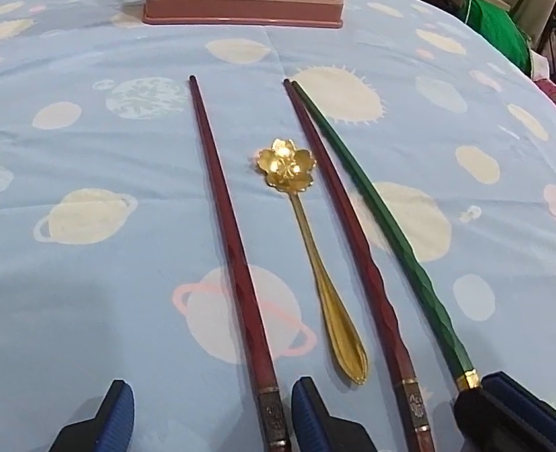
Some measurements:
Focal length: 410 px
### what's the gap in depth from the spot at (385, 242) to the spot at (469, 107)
11.3cm

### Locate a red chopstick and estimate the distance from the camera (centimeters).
(243, 289), 15.0cm

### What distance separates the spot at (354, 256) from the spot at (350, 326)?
3.6cm

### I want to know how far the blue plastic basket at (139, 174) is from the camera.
no blue plastic basket visible

